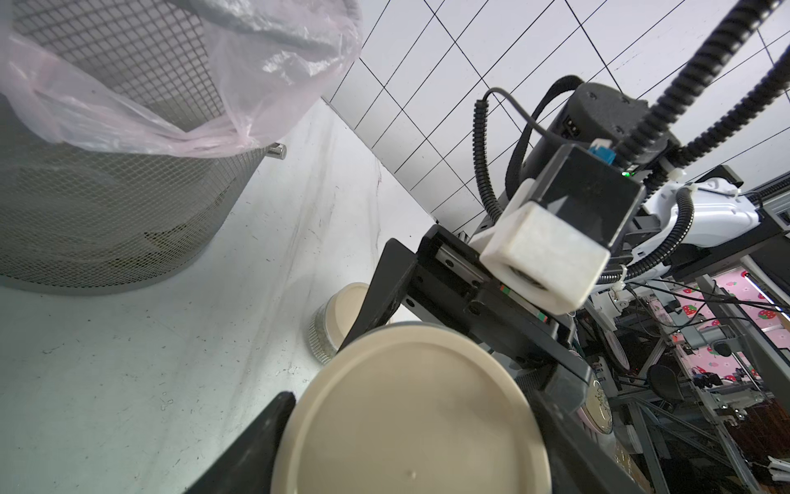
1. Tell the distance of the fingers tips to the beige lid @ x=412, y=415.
1.0 centimetres.
